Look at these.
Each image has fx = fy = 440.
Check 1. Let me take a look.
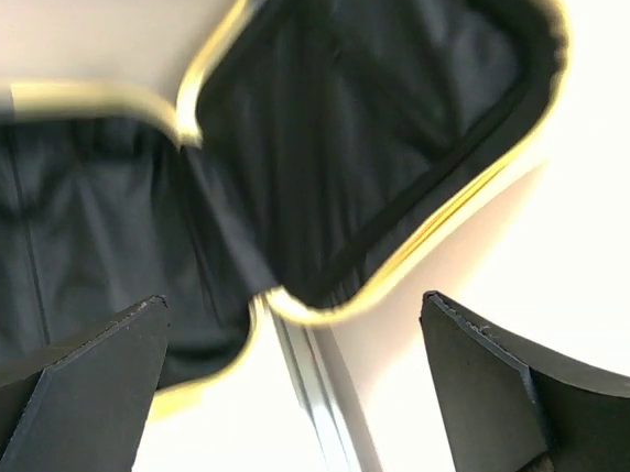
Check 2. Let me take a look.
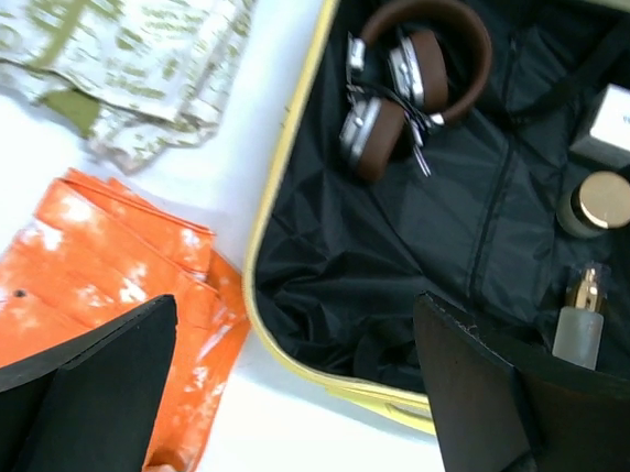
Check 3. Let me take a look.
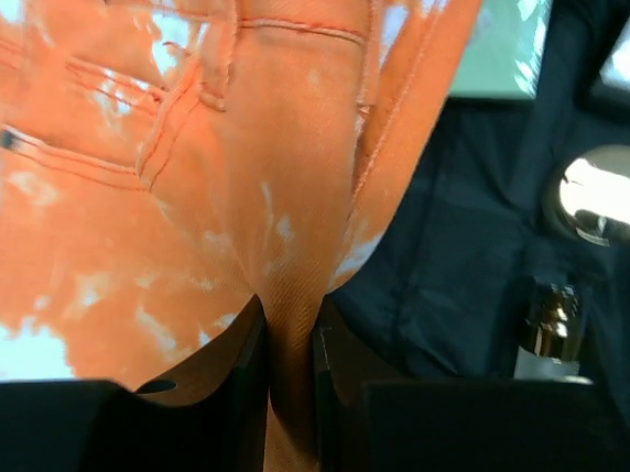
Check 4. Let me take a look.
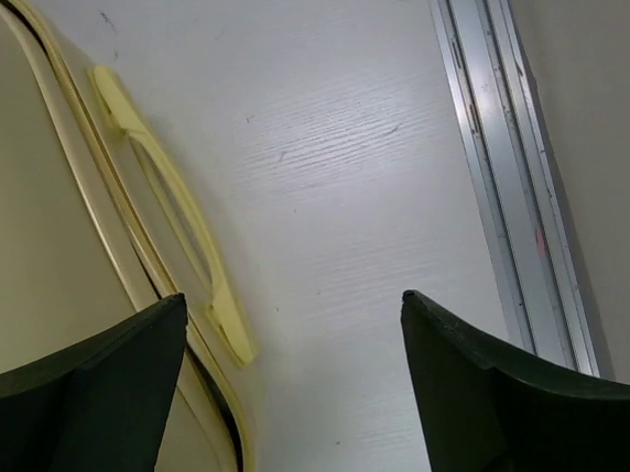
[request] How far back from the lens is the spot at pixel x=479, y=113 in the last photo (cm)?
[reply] 35.0 centimetres
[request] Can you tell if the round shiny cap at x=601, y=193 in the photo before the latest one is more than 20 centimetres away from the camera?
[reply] yep
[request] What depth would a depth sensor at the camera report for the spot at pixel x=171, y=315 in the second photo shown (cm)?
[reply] 14.2 centimetres
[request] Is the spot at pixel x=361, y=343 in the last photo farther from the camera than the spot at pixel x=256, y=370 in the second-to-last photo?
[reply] yep
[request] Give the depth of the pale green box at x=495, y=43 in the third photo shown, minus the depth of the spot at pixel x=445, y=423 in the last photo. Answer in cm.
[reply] 17.7 centimetres
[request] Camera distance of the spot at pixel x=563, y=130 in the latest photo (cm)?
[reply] 33.3 centimetres
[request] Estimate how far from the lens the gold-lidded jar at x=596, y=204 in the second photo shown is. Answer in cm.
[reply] 42.5 centimetres
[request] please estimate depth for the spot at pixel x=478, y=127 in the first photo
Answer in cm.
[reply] 37.5 centimetres
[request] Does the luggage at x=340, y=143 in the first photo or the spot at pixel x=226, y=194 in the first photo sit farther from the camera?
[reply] the spot at pixel x=226, y=194 in the first photo
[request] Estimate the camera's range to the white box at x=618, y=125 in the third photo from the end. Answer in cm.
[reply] 43.8 centimetres
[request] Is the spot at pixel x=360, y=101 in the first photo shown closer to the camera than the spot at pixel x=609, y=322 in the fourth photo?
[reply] nope
